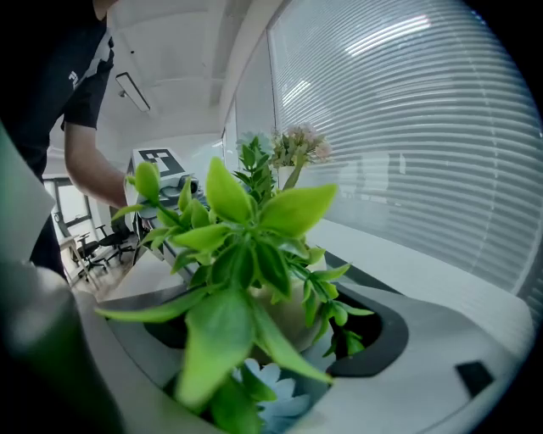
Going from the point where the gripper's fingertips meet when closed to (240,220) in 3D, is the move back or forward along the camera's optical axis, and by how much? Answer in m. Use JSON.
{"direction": "back", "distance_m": 0.023}

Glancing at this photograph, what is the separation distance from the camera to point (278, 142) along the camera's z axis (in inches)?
15.52

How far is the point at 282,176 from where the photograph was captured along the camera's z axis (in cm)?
46.1

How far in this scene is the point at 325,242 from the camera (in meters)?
0.288

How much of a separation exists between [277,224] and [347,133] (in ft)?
1.543

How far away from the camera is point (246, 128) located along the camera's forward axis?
45.76 inches

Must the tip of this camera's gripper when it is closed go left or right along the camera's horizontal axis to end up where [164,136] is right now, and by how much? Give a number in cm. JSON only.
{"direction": "left", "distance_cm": 256.6}

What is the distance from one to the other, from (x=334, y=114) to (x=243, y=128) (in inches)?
46.45

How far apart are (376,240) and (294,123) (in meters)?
0.623

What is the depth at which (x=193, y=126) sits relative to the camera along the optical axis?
2.596 m

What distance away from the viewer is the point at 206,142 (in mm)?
2868

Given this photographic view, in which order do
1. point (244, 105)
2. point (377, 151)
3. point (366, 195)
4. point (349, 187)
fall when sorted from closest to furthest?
point (377, 151), point (366, 195), point (349, 187), point (244, 105)

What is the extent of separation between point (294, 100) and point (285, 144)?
38.0cm

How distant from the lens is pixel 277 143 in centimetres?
39.6

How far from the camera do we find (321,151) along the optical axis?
0.346 m

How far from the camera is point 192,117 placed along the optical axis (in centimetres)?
249.8

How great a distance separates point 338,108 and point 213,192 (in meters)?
0.536

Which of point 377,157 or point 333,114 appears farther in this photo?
point 333,114

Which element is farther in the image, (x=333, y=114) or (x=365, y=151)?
(x=333, y=114)

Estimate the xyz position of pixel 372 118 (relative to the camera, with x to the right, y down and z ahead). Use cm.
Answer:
(30.1, -29.1, 26.3)

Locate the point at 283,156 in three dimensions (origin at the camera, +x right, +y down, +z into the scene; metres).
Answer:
(0.046, -0.202, 0.405)

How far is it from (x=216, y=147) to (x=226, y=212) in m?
3.719

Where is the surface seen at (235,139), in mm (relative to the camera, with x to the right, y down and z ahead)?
(-491, -1101, 1638)

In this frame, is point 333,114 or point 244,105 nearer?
point 333,114

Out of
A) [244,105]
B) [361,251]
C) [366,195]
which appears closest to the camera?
[361,251]

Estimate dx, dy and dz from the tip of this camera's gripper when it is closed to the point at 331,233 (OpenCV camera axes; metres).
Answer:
(0.180, -0.005, 0.236)

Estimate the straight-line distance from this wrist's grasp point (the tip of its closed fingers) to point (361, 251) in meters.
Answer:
0.240
